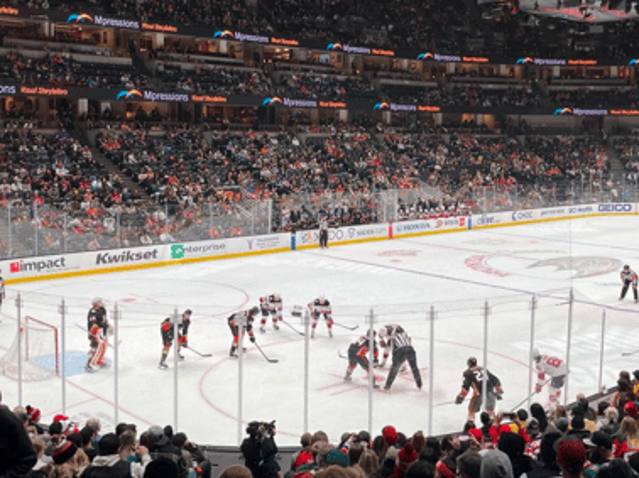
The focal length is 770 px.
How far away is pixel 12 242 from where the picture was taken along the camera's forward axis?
22.0 meters

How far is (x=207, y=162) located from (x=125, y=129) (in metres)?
4.52

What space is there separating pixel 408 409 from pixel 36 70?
1053 inches

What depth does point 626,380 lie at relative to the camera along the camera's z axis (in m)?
11.0

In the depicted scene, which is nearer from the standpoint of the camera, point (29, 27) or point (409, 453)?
point (409, 453)

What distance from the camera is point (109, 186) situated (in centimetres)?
2861

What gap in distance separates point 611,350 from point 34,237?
15.9 m

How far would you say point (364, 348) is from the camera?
12.0 m

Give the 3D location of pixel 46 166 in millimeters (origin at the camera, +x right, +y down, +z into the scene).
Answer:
(-10197, -2744, 29067)

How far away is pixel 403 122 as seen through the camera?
173 ft

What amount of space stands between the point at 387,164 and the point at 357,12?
44.2 ft

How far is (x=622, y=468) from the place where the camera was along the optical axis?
3163 millimetres

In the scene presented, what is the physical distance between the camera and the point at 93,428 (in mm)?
7795

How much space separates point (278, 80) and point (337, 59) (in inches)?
390

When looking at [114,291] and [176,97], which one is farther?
[176,97]

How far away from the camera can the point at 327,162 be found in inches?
1531

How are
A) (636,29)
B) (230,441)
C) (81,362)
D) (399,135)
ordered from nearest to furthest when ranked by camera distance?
(230,441)
(81,362)
(399,135)
(636,29)

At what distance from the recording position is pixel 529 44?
54043mm

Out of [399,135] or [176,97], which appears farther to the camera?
[399,135]

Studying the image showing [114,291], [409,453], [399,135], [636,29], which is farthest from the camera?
[636,29]

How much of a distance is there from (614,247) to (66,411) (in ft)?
77.1

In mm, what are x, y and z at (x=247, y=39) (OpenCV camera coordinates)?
(-3902, -10855, 41438)

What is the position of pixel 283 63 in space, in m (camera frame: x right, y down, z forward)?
(-2.27, -11.04, 47.83)
